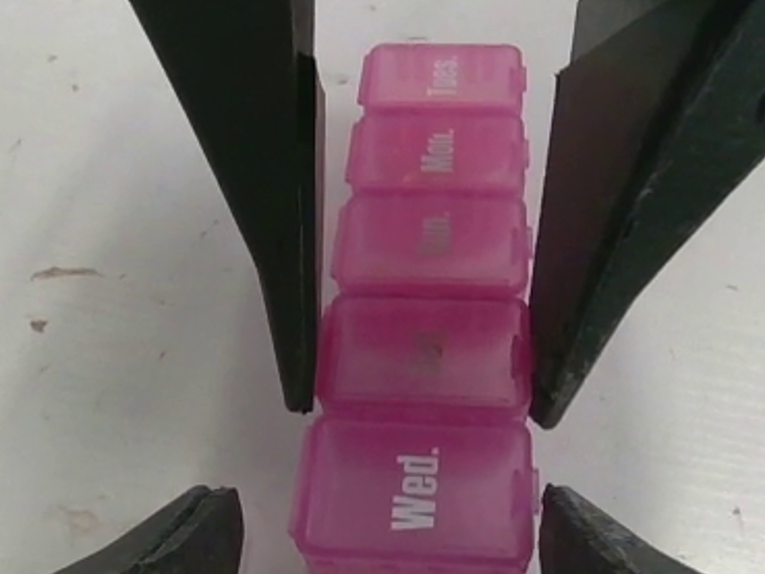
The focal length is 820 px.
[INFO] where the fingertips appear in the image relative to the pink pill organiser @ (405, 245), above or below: Below.
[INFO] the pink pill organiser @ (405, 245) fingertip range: 50 mm.
